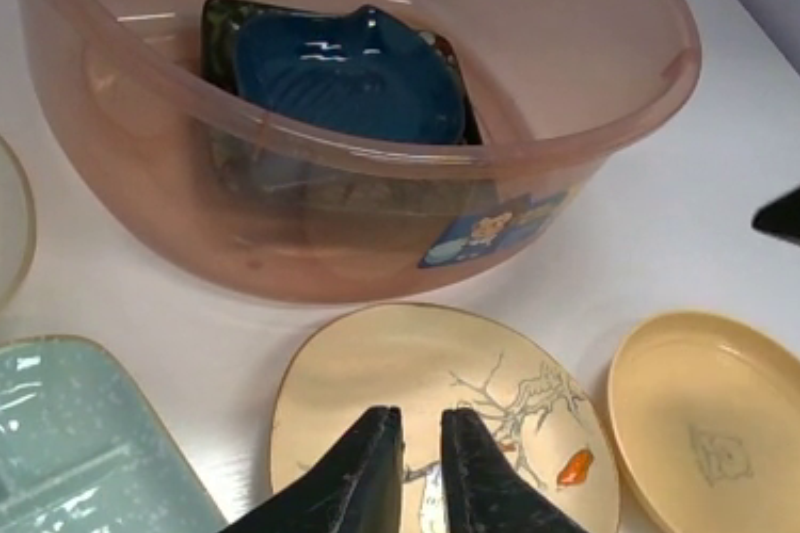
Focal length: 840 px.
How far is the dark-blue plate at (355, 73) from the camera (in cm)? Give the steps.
True span ~ 15.9 cm
Opposite edges: (234, 53), (460, 85)
Apparent span = sqrt((460 - 234)**2 + (85 - 53)**2) = 228 px
Depth = focal length * true span / apparent span = 840 * 15.9 / 228 = 58.6 cm
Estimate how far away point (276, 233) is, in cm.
43.0
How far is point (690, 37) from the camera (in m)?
0.530
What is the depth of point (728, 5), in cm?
94.1
